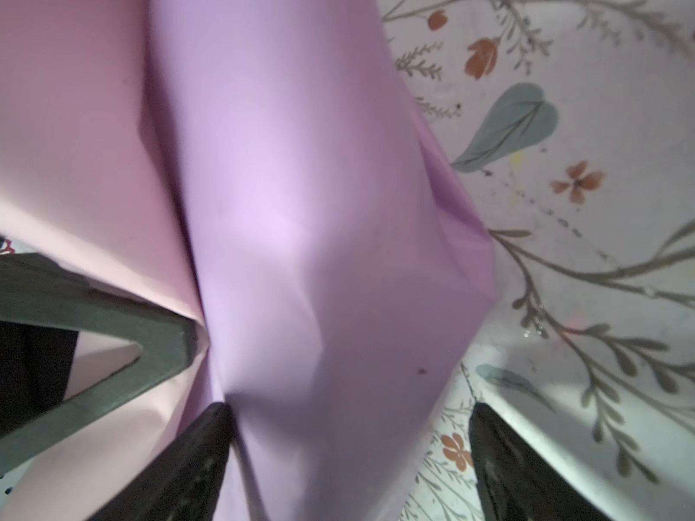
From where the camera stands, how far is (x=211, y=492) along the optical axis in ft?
0.28

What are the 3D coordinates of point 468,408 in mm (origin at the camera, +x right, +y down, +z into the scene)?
(47, 54, 114)

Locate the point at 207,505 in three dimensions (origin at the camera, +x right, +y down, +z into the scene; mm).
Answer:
(-39, 64, 83)

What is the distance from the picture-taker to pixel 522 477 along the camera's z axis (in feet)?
0.22

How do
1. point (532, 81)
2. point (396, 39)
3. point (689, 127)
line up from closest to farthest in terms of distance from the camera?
point (689, 127) → point (532, 81) → point (396, 39)

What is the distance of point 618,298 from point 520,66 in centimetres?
7.0

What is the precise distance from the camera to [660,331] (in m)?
0.07

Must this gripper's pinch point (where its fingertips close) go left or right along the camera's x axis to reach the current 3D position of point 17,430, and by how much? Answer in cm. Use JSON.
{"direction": "left", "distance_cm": 9.5}

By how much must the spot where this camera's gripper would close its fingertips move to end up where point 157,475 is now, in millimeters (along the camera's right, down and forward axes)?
(-42, -4, -30)

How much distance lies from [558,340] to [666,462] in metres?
0.03

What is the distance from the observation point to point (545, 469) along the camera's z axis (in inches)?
2.63

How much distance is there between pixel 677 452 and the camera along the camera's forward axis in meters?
0.07

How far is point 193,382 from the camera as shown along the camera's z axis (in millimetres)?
105

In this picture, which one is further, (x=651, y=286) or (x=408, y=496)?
(x=408, y=496)

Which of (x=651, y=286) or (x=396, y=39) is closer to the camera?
(x=651, y=286)

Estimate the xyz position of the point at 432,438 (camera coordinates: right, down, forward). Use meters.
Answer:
(0.037, 0.072, 0.127)

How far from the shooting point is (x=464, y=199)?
0.10 meters

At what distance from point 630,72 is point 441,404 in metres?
0.12

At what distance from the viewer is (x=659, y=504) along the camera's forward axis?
77 millimetres

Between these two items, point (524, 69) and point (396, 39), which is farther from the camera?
point (396, 39)

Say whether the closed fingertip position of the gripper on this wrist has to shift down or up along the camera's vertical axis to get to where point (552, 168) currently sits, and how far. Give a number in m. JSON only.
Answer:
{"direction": "up", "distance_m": 0.074}

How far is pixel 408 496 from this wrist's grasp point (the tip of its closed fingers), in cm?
7.9

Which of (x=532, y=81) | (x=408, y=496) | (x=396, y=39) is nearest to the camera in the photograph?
(x=532, y=81)

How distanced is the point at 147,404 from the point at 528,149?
14.9 centimetres

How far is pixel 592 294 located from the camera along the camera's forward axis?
0.269 feet

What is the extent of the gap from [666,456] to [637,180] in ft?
0.22

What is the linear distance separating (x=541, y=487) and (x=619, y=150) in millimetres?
79
